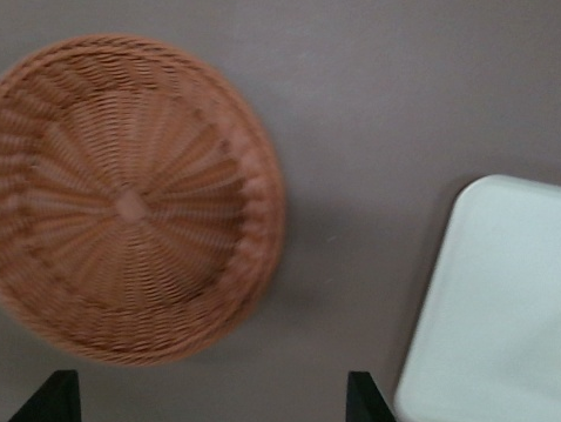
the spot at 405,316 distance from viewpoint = 46.4 centimetres
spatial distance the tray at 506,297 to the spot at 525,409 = 12.7 centimetres
